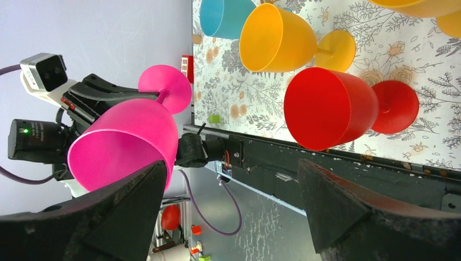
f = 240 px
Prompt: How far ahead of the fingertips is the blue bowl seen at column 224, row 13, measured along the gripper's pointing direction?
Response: 296 millimeters

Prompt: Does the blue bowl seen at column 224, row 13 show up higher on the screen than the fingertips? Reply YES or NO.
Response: YES

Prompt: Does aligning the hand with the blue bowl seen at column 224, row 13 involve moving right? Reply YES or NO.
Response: NO

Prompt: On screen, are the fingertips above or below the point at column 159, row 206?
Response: above

